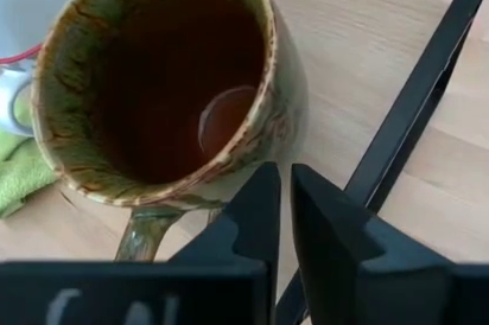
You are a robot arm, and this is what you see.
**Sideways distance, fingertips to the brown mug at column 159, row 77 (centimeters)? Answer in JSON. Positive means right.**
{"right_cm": -5.9}

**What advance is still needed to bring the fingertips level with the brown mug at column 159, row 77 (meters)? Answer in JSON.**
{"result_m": 0.098}

